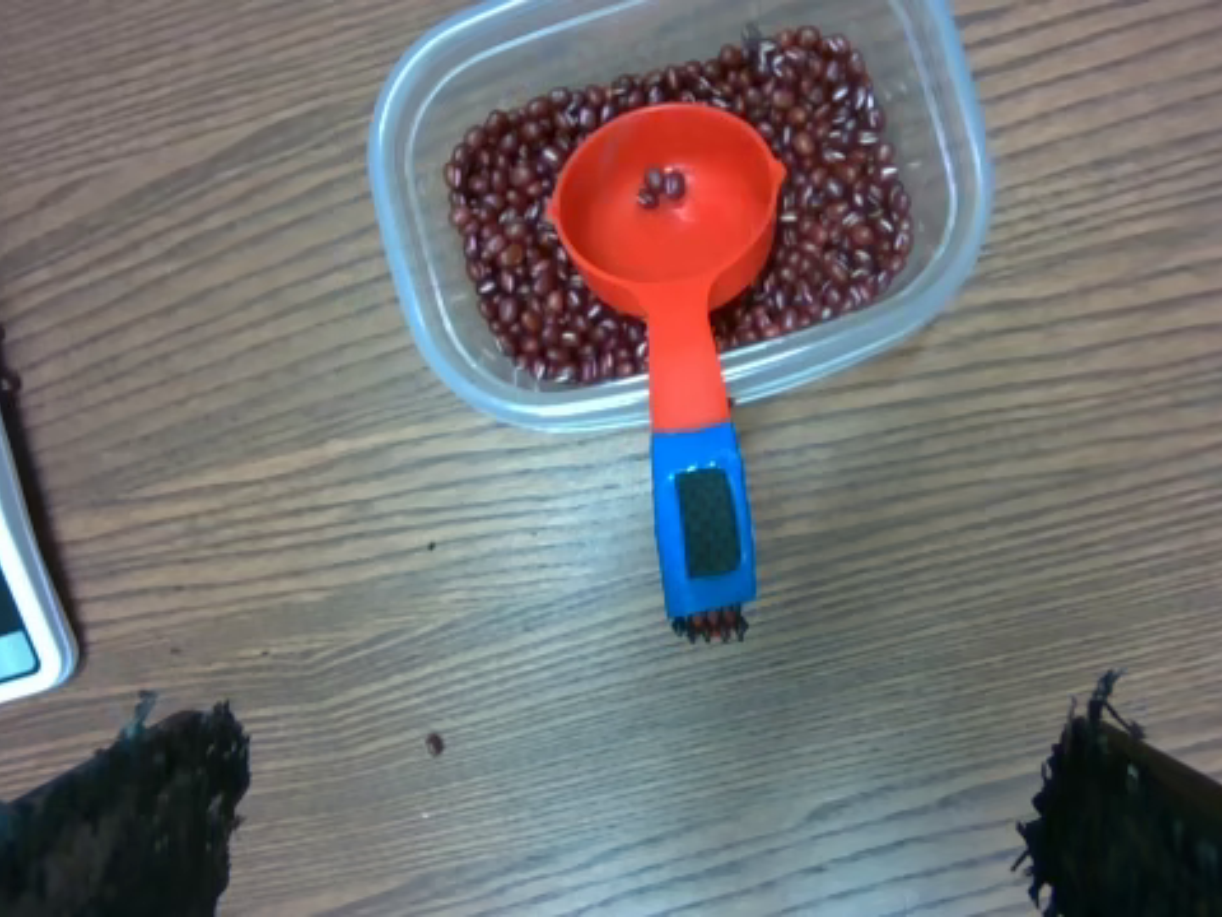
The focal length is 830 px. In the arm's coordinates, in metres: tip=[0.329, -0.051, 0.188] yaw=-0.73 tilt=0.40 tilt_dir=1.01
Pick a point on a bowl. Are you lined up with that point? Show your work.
Bowl: at (515, 49)
Going straight down, the gripper lands at: (683, 587)
Offset right in the image ≈ -0.049 m
Offset up in the image ≈ 0.142 m
Image right, in the arm's axes = (cos(yaw), sin(yaw)) = (cos(-0.73), sin(-0.73)) = (0.745, -0.667)
Image up, in the arm's axes = (-sin(yaw), cos(yaw)) = (0.667, 0.745)
Move = offset right * image right + offset up * image up = -0.049 * (0.745, -0.667) + 0.142 * (0.667, 0.745) = (0.058, 0.138) m
New position = tip + move = (0.329, -0.051) + (0.058, 0.138) = (0.387, 0.087) m
Length of the move = sqrt(0.058^2 + 0.138^2) = 0.150 m
Lined up (within 0.02 m)? 0.150 >= 0.02, so no
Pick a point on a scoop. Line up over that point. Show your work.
Scoop: at (668, 258)
Going straight down, the gripper lands at: (683, 587)
Offset right in the image ≈ -0.008 m
Offset up in the image ≈ 0.090 m
Image right, in the arm's axes = (cos(yaw), sin(yaw)) = (cos(-0.73), sin(-0.73)) = (0.745, -0.667)
Image up, in the arm's axes = (-sin(yaw), cos(yaw)) = (0.667, 0.745)
Move = offset right * image right + offset up * image up = -0.008 * (0.745, -0.667) + 0.090 * (0.667, 0.745) = (0.054, 0.072) m
New position = tip + move = (0.329, -0.051) + (0.054, 0.072) = (0.383, 0.021) m
Length of the move = sqrt(0.054^2 + 0.072^2) = 0.090 m
Lined up before moving (within 0.02 m)? 0.090 >= 0.02, so no
